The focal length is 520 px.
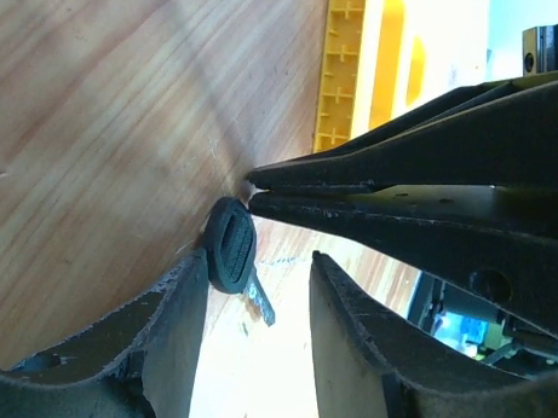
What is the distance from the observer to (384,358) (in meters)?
0.08

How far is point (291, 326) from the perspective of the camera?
22.7 centimetres

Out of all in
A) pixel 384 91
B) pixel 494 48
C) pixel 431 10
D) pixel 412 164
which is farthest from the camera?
pixel 494 48

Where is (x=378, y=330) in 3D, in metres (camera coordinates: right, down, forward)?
(0.017, 0.021, 0.092)

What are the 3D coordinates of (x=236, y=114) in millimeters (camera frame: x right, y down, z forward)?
(-13, -29, 158)

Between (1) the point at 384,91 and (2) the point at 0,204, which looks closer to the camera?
(2) the point at 0,204

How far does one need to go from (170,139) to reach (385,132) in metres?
0.07

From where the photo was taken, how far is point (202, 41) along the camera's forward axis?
5.37 inches

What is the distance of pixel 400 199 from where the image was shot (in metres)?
0.14

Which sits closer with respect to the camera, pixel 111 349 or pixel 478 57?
pixel 111 349

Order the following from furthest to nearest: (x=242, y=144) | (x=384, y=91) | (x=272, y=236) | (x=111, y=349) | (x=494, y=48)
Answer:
(x=494, y=48), (x=384, y=91), (x=272, y=236), (x=242, y=144), (x=111, y=349)

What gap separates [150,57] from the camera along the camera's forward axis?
0.12 metres

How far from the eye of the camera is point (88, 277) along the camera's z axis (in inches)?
4.53

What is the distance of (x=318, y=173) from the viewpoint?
14.6cm

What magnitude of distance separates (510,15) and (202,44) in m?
0.58

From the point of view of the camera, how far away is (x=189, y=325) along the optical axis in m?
0.12

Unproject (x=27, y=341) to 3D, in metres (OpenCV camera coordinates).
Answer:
(-0.051, 0.027, 0.103)

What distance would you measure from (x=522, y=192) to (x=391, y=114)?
0.13 metres

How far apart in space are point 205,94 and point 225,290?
6.0 centimetres

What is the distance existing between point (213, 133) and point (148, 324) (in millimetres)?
71

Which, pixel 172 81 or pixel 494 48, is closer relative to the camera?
pixel 172 81

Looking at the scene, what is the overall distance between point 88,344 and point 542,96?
0.299 ft

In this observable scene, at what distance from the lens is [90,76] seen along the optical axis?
4.15 inches
